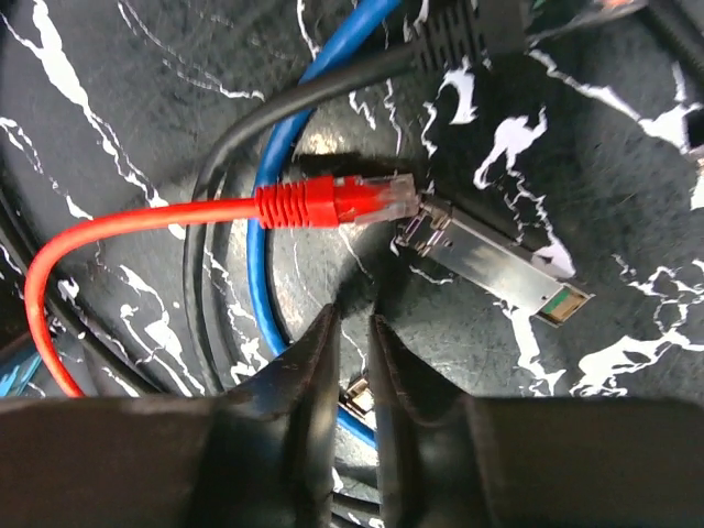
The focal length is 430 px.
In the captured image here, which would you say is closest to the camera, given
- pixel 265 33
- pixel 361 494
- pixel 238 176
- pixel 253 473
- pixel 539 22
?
pixel 253 473

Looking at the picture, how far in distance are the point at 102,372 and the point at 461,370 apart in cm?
17.7

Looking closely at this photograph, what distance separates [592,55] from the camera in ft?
0.31

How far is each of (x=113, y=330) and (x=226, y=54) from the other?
138 mm

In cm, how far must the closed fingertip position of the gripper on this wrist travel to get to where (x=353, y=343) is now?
1.4

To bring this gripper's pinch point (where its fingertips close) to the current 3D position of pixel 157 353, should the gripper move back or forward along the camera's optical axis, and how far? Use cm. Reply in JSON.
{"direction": "forward", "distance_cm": 4.6}

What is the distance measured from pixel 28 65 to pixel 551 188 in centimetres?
16.2

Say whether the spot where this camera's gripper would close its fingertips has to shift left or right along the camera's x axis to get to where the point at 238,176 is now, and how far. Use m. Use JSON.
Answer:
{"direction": "left", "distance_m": 0.035}

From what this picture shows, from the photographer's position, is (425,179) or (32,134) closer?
(425,179)

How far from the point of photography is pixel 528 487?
0.123ft

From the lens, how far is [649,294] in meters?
0.12

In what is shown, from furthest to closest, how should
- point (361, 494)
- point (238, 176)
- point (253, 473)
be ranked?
point (361, 494) > point (238, 176) > point (253, 473)

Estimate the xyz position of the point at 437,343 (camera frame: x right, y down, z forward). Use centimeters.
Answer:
(2.8, 2.6, 15.0)

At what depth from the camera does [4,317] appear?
7.55 inches

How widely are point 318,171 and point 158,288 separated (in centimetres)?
8.9

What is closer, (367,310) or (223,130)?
(223,130)

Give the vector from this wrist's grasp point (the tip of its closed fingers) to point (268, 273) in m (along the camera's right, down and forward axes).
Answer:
(-0.029, -0.018, 0.003)

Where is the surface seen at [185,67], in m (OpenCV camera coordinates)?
(-0.049, -0.057, 0.122)

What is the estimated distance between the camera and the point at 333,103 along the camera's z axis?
0.12 metres

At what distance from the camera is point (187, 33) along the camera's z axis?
11.6 centimetres

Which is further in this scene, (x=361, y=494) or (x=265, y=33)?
(x=361, y=494)

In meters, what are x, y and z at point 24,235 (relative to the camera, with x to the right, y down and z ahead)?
(-0.136, -0.013, 0.175)

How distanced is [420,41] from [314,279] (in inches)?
3.29

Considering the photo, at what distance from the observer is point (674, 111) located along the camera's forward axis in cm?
9.7

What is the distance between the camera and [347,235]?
0.448 feet

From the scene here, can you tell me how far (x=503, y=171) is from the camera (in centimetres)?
11.3
